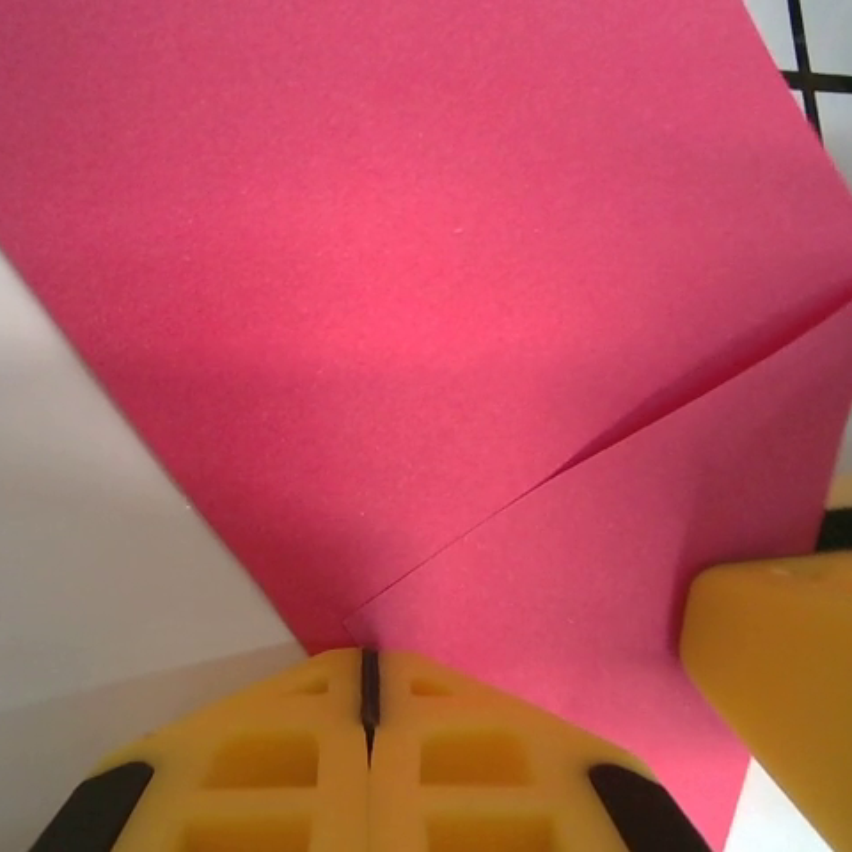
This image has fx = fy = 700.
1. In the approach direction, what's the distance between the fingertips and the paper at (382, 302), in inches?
1.0
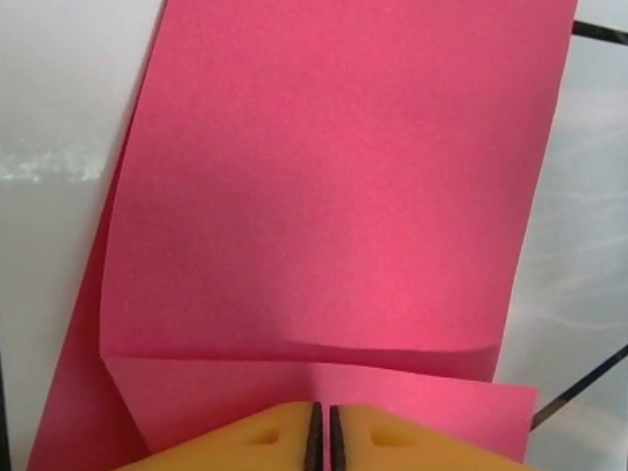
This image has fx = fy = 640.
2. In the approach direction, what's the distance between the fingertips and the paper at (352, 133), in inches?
1.2
